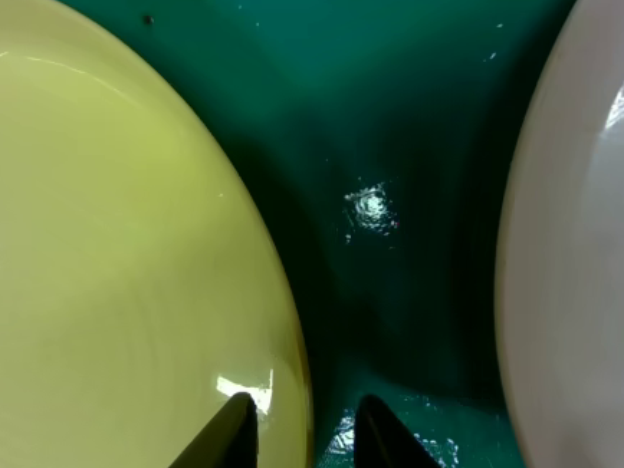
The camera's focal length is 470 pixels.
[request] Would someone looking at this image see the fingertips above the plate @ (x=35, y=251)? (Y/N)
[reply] N
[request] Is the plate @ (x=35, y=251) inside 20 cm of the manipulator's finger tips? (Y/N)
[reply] Y
